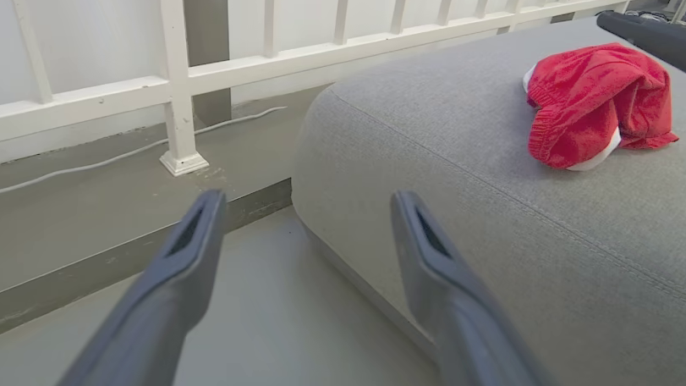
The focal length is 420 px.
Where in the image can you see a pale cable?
(20, 185)

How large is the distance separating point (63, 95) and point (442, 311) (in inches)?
26.54

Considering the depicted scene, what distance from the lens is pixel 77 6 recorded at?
70.3 centimetres

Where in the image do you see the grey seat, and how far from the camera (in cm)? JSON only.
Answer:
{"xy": [557, 227], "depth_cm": 39.4}

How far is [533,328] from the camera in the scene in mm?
408

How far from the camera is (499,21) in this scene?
1.356 m

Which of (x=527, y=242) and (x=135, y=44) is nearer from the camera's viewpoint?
(x=527, y=242)

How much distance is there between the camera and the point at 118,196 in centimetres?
68.1

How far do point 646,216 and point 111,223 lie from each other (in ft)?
2.233

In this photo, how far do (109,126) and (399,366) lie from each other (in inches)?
28.93

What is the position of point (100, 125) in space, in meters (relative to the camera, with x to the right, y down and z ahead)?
(-0.513, -0.143, 0.813)

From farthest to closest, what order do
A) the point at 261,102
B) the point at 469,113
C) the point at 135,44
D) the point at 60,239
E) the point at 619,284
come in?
the point at 261,102 > the point at 135,44 > the point at 60,239 > the point at 469,113 > the point at 619,284

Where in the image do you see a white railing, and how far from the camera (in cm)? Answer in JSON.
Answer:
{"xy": [176, 59], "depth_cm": 64.7}

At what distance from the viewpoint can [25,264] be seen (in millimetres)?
537

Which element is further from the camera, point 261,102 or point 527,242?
point 261,102

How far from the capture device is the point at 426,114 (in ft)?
1.641

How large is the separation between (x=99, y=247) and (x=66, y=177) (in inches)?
8.33

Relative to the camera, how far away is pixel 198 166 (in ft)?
2.548

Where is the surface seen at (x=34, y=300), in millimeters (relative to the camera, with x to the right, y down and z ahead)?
(-438, 155, 537)

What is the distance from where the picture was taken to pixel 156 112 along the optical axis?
0.878 metres
